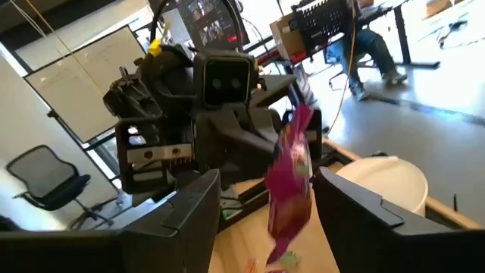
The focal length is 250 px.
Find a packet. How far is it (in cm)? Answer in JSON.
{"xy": [292, 178], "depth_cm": 10.2}
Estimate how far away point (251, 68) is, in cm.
23.1
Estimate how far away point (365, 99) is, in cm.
278.4
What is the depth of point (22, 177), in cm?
269.2
